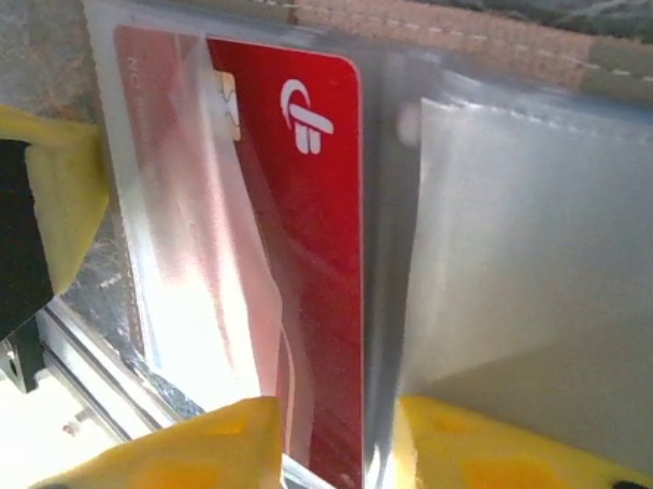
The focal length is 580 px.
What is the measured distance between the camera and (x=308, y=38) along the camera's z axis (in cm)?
8.4

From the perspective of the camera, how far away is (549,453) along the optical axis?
0.236 ft

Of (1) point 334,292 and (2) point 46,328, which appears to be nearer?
(1) point 334,292

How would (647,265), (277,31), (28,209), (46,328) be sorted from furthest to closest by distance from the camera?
(46,328), (28,209), (277,31), (647,265)

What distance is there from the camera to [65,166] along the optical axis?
0.117 metres

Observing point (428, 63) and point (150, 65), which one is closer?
point (428, 63)

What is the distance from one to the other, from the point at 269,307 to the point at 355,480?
3.8 centimetres

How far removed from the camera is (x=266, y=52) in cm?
8.2

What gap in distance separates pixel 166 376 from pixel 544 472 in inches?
4.27

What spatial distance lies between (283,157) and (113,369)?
15.3cm

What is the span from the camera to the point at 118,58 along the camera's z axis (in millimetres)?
107

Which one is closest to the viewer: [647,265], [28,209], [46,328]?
[647,265]

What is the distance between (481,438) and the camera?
0.076m

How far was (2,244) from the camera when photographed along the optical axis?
111 mm

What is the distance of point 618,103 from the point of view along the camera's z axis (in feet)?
0.207

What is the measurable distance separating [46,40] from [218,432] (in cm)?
11.7

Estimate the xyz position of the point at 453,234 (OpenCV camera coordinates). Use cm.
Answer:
(1.8, -0.2, 8.0)

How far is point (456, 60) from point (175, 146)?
56mm

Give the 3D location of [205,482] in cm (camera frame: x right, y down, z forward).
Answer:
(-1.5, 2.9, 7.3)

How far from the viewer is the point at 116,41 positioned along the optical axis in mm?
105

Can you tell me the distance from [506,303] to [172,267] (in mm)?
76

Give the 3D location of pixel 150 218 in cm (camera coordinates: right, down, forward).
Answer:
(-3.8, -0.6, 12.4)
